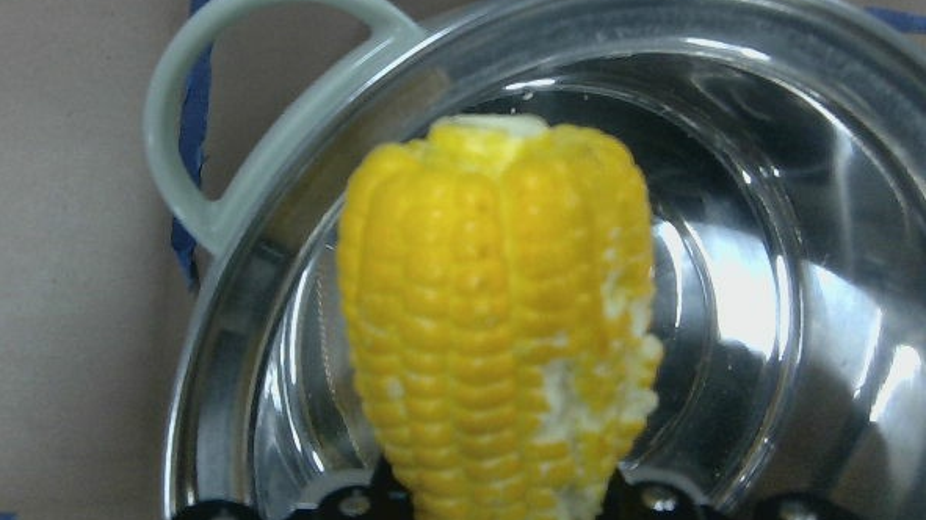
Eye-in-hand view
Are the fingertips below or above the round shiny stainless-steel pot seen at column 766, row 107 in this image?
below
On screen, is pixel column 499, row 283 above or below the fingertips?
above
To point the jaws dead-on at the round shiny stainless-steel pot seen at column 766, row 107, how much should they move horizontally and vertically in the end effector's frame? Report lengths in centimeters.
8.5 to the right; 7.2 up
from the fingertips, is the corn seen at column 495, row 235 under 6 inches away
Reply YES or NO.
YES
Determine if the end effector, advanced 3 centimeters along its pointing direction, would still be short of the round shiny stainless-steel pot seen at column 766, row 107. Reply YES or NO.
YES
